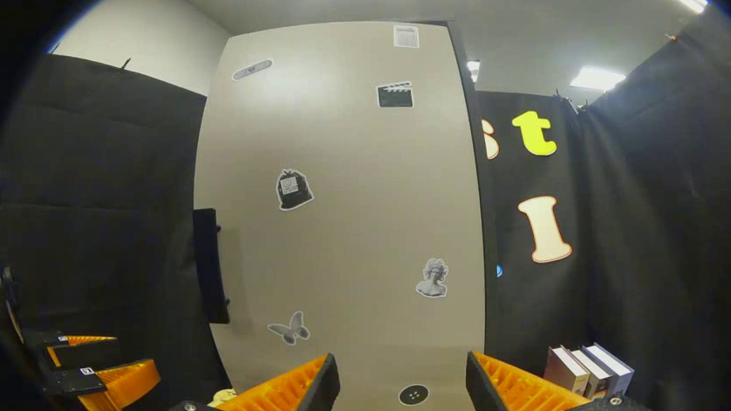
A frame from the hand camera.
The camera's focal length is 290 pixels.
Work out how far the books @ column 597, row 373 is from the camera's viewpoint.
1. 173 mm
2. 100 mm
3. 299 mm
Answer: 3
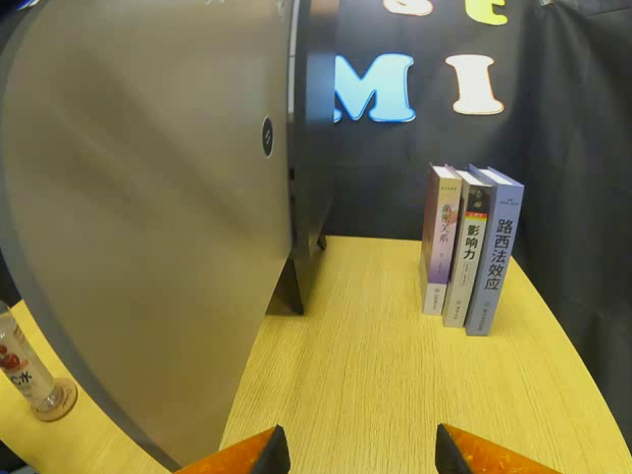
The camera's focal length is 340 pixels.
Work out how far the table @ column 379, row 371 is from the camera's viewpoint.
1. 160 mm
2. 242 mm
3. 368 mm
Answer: 3
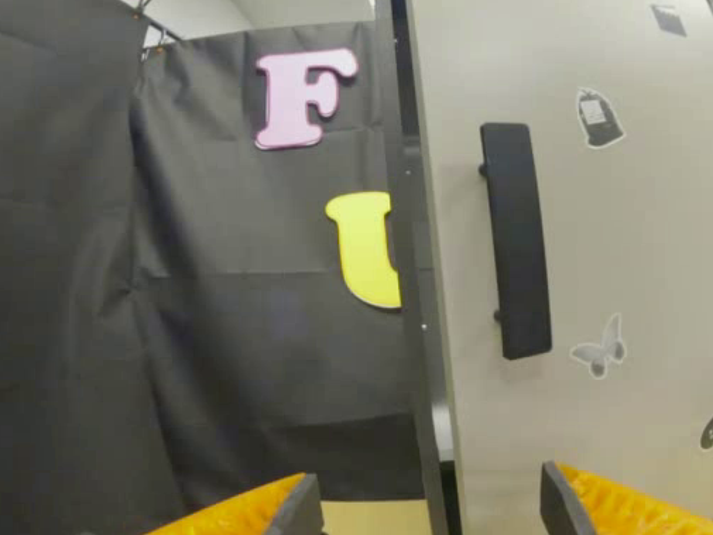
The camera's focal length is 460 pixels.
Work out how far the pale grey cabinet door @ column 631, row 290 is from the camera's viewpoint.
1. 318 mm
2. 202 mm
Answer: 1
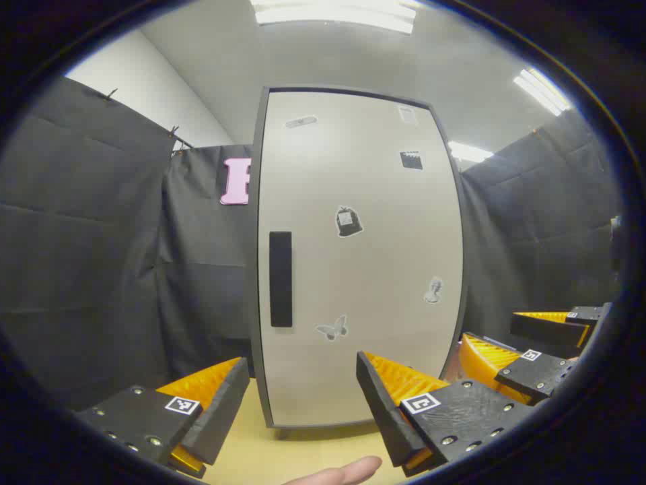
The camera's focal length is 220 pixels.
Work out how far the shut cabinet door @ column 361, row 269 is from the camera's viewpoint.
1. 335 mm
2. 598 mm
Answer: 1
